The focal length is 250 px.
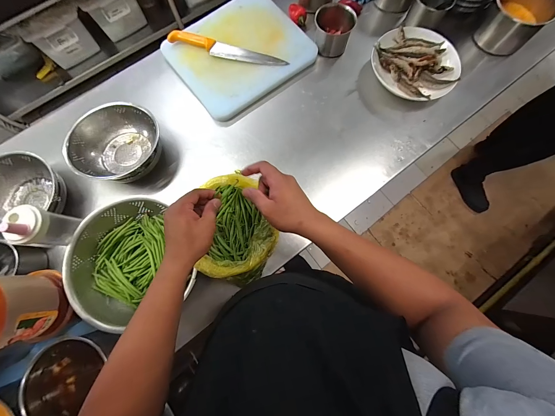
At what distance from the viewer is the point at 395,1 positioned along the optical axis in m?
0.806

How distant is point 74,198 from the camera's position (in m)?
0.697

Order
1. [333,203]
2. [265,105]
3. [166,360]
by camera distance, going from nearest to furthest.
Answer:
[166,360] → [333,203] → [265,105]

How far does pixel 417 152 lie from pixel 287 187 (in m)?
0.514

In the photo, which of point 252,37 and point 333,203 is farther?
point 252,37

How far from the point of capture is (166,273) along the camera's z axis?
14.43 inches

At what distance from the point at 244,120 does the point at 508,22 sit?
32.50 inches

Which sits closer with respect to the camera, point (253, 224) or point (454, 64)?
point (253, 224)

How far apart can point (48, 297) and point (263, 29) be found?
962 millimetres

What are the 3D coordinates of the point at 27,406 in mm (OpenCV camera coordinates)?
(-489, 389, 481)

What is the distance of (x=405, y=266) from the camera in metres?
0.383

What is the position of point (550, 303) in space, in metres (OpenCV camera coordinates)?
(1.111, 0.390, 1.004)

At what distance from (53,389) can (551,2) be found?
1595mm

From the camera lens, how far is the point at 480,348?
259mm

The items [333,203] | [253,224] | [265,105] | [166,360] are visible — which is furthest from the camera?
[265,105]

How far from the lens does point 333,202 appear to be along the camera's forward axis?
2.217 feet

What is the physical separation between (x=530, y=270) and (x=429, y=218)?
0.498 metres

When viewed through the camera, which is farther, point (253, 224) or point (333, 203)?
point (333, 203)

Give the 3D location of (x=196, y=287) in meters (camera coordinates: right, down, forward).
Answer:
(-0.218, 0.216, 0.666)

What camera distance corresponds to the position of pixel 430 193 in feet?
5.021

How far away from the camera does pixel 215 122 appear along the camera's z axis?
74.3 centimetres

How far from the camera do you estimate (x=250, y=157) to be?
0.702 meters

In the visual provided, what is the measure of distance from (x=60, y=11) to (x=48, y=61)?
14.80 inches
